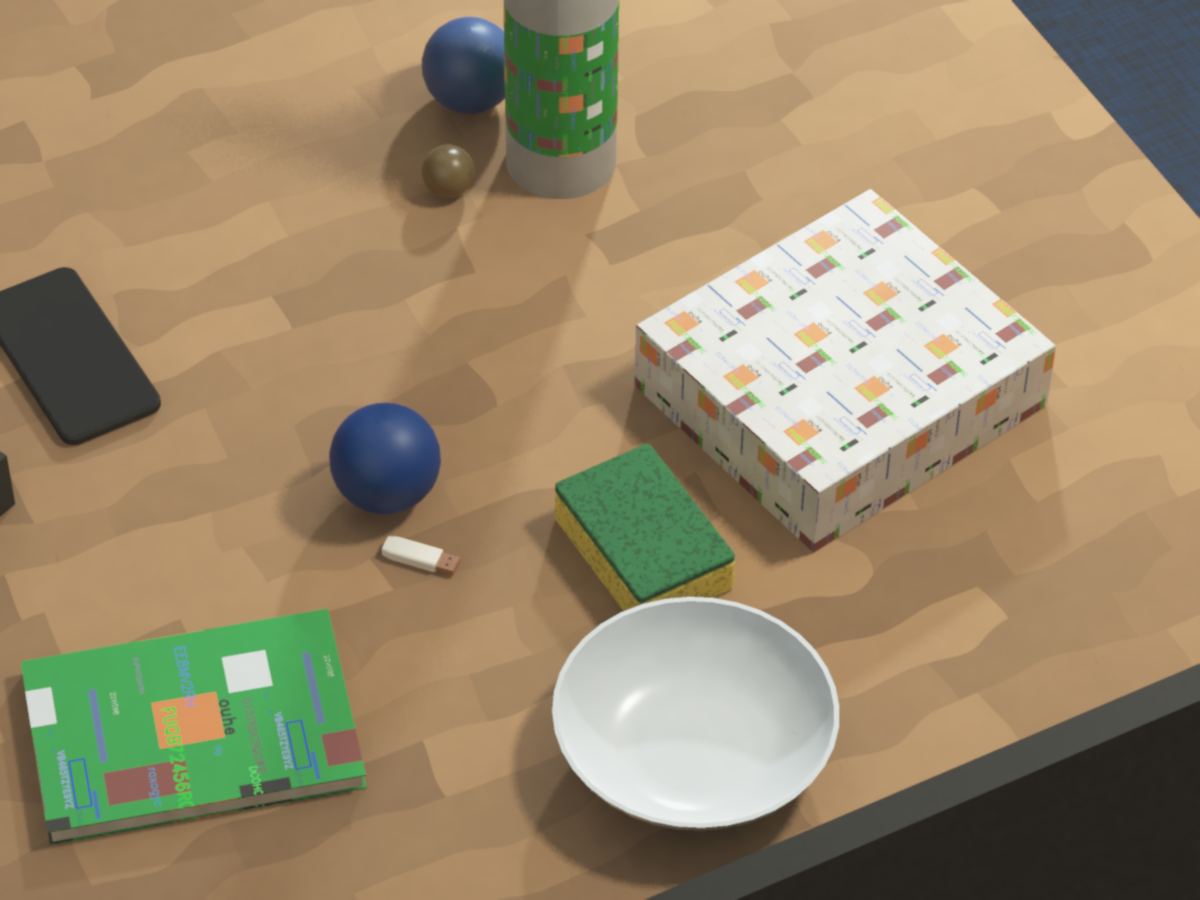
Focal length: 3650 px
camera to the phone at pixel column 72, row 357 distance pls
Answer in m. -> 2.37 metres
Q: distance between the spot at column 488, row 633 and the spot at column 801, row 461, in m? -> 0.22 metres
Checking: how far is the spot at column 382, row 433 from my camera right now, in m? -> 2.25 metres
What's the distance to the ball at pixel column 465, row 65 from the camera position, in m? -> 2.48 metres
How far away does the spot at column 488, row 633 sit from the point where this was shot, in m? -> 2.23 metres
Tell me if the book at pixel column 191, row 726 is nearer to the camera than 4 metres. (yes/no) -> yes
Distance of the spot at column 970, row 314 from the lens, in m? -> 2.33 metres
